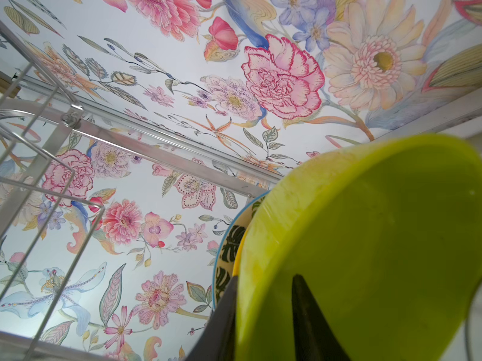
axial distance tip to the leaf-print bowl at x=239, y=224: 0.05m
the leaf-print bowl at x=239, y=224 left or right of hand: left
